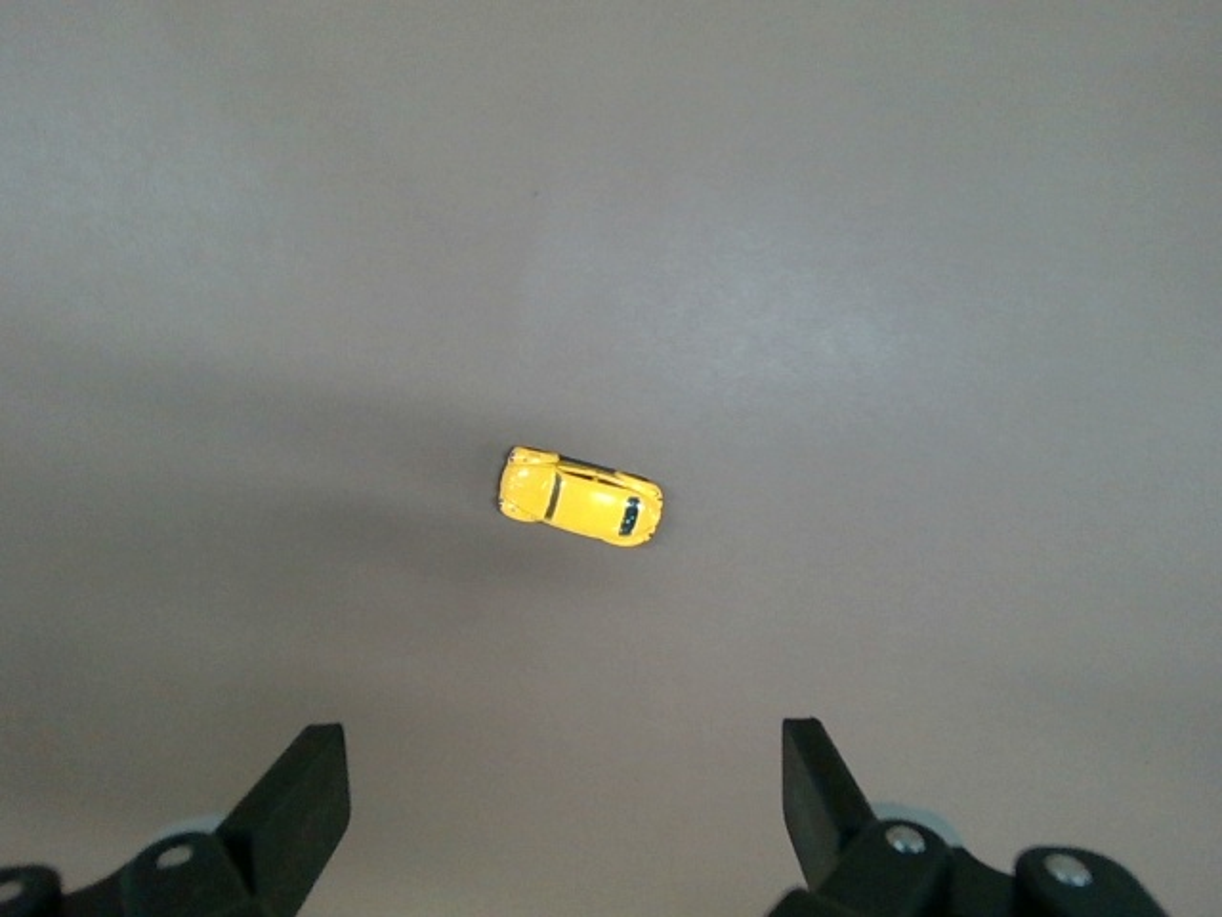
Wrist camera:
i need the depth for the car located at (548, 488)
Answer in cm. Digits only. 45.4
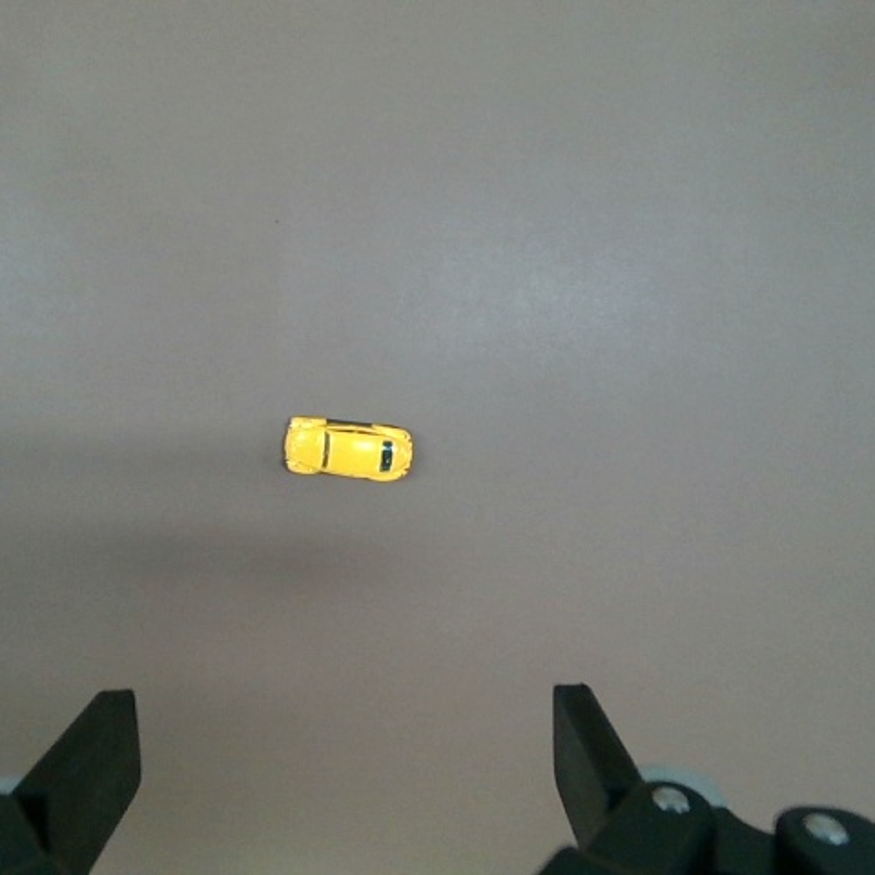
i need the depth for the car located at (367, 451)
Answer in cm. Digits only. 56.4
